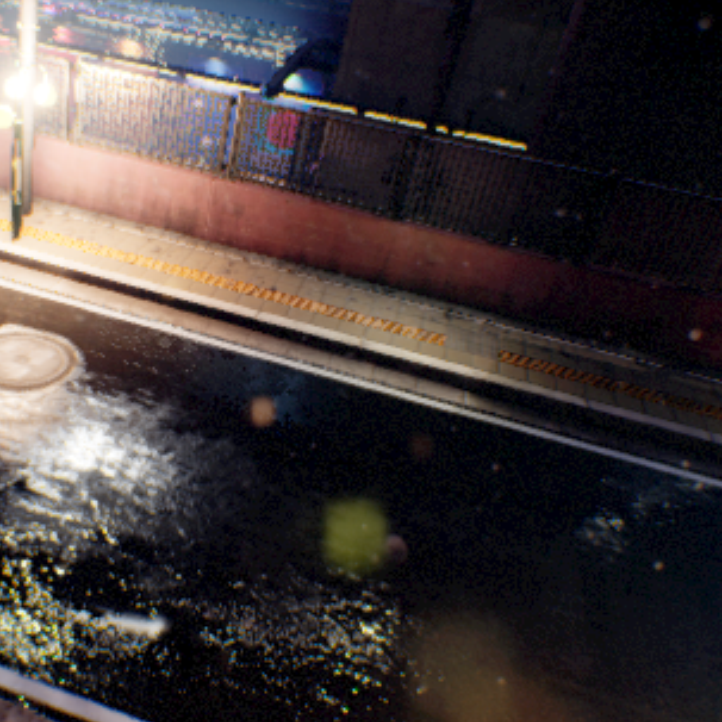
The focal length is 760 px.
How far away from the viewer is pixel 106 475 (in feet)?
22.6

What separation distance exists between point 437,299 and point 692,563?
4.88m

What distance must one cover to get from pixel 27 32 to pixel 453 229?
21.2 feet

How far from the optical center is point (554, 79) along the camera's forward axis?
11.9 meters

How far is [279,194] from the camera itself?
11095 mm

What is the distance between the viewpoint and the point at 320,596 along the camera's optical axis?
20.9ft

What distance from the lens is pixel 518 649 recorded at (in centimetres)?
652

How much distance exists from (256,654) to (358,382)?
4278 mm

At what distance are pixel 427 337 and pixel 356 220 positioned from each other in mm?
2041

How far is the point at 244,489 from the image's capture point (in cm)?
724

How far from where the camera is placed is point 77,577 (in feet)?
19.0

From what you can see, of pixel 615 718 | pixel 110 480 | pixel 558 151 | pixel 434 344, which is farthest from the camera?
pixel 558 151

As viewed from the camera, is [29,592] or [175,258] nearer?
[29,592]

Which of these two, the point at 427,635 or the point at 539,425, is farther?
the point at 539,425

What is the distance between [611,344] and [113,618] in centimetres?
819

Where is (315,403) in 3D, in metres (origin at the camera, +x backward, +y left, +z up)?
(-8.82, 0.58, -0.49)

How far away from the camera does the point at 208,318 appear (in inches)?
389

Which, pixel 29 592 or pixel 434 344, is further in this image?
pixel 434 344

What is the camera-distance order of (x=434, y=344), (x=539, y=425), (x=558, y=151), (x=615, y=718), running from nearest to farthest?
(x=615, y=718) < (x=539, y=425) < (x=434, y=344) < (x=558, y=151)

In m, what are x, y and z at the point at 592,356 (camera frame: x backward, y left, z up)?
(-11.12, -2.97, 0.08)

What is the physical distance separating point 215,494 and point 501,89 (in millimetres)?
16632

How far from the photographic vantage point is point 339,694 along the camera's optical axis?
5.65 m

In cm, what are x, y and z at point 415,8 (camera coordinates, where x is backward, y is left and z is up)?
(-1991, -123, 903)
